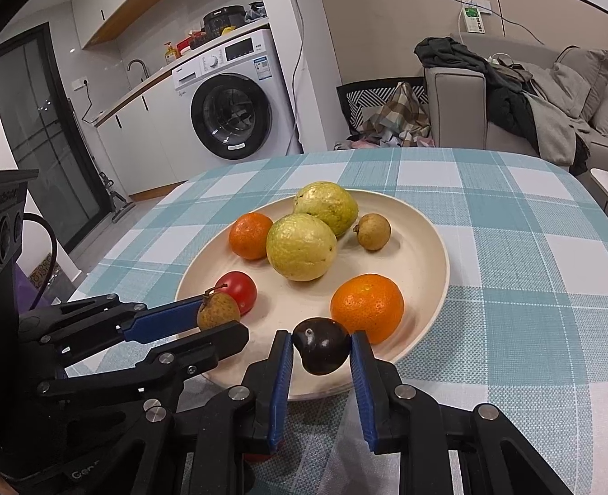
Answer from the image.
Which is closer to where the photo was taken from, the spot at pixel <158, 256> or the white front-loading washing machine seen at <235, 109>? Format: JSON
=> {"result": "spot at pixel <158, 256>"}
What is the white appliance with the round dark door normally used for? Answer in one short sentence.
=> It is used for washing clothes.
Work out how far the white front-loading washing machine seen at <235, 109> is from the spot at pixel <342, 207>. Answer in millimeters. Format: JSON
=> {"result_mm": 1523}
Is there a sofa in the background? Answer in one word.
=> Yes
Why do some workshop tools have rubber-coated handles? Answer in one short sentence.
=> The rubber gives a more comfortable grip that is less likely to slip.
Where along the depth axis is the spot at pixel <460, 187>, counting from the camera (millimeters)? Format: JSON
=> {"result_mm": 275}
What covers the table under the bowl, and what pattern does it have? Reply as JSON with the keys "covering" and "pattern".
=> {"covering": "tablecloth", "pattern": "checked"}
